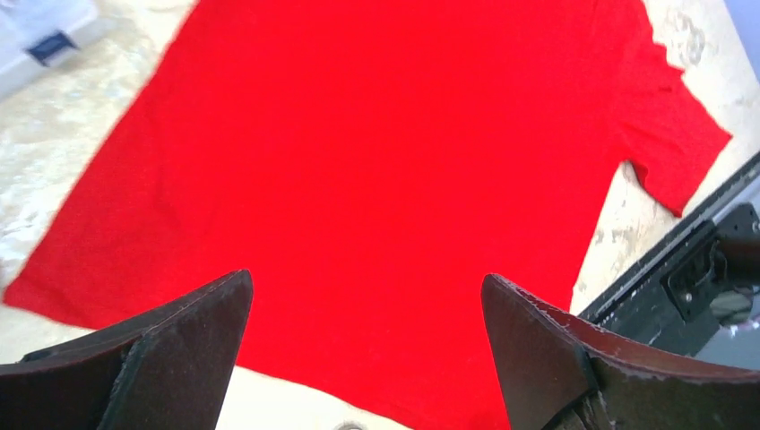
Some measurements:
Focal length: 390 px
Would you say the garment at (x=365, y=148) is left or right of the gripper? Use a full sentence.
In this image, the garment at (x=365, y=148) sits on the gripper's left.
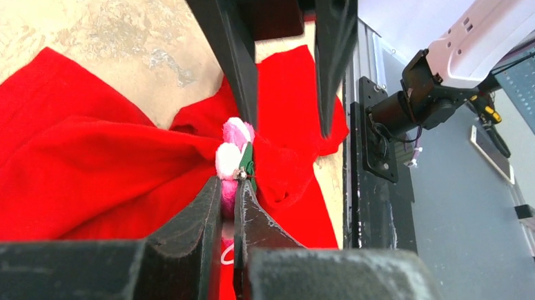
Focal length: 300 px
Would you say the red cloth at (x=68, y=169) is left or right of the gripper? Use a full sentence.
In this image, the red cloth at (x=68, y=169) sits on the gripper's left.
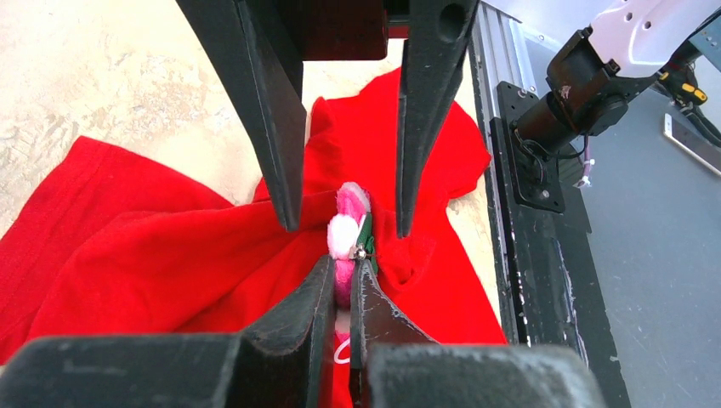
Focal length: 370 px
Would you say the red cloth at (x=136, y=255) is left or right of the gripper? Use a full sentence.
In this image, the red cloth at (x=136, y=255) sits on the gripper's left.
